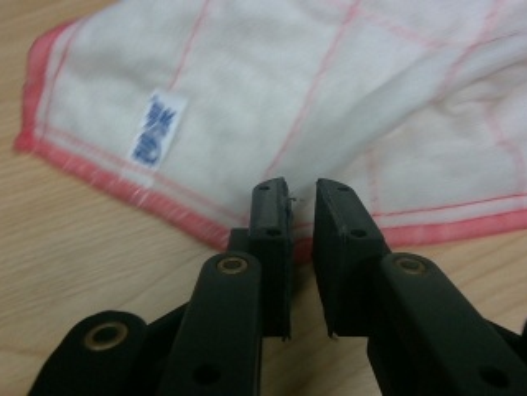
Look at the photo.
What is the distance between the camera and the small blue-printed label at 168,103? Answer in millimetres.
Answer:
Somewhere near 124 mm.
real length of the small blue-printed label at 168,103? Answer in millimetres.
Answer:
I make the small blue-printed label at 168,103 about 26 mm.
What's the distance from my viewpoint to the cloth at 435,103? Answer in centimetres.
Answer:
Around 12.3 cm.
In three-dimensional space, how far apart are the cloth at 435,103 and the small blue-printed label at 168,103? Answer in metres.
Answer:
Roughly 0.092 m.
